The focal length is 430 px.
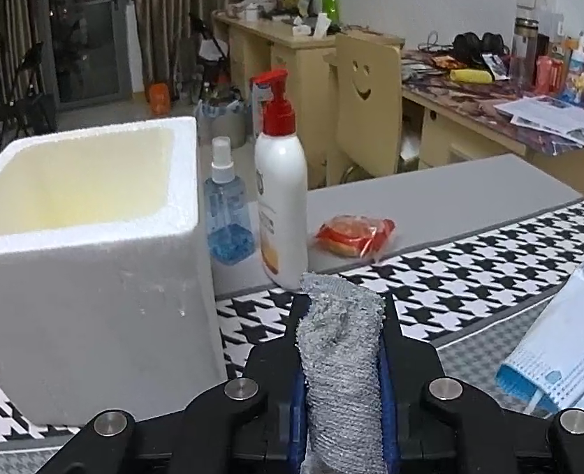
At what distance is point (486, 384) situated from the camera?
0.982 ft

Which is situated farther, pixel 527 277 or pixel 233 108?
pixel 233 108

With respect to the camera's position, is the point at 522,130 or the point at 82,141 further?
the point at 522,130

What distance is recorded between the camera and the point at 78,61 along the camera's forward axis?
325.8 cm

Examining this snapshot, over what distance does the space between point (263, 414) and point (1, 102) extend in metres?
3.929

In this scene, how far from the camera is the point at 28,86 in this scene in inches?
97.46

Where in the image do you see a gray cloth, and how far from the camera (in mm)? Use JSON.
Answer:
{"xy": [341, 380], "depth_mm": 94}

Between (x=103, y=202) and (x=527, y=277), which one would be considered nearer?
(x=103, y=202)

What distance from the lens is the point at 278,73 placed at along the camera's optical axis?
316mm

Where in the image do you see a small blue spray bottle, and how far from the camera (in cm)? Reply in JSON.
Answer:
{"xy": [228, 212], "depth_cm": 41.6}

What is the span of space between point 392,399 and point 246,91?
8.862ft

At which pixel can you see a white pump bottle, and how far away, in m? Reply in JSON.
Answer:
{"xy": [280, 191], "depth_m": 0.351}

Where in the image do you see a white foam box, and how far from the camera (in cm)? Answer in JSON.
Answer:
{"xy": [86, 254], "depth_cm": 19.7}

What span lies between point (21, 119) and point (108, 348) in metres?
2.933

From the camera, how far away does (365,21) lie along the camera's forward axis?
83.48 inches

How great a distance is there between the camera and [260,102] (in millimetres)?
2483

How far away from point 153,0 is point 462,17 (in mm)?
2663

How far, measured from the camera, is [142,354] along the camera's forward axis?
24.1cm

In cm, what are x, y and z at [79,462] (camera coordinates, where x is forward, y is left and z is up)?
(5.8, 3.6, -3.8)

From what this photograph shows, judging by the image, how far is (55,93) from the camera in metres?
3.311

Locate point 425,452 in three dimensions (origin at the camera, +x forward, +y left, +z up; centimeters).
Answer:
(6.4, -2.1, -3.7)
